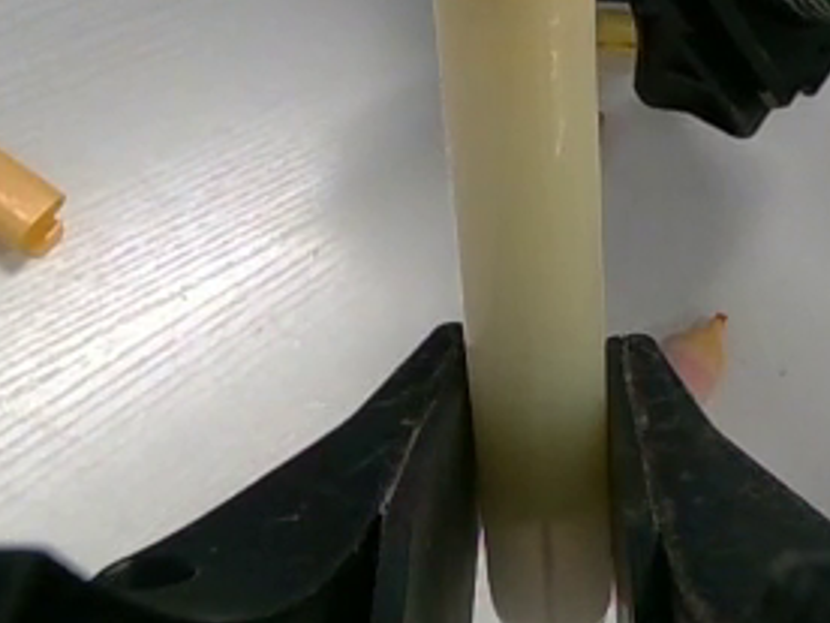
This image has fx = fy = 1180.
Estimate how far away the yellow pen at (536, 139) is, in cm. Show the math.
Physical span ≈ 1.3 cm
Opposite edges: (450, 142), (598, 137)
Span in the image = √((598 − 450)² + (142 − 137)²) = 148 px
Distance from the camera = focal length × physical span / span in the image = 1180 × 1.3 / 148 = 10.4 cm
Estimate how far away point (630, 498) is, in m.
0.091
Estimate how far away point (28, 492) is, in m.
0.347
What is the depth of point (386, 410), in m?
0.110
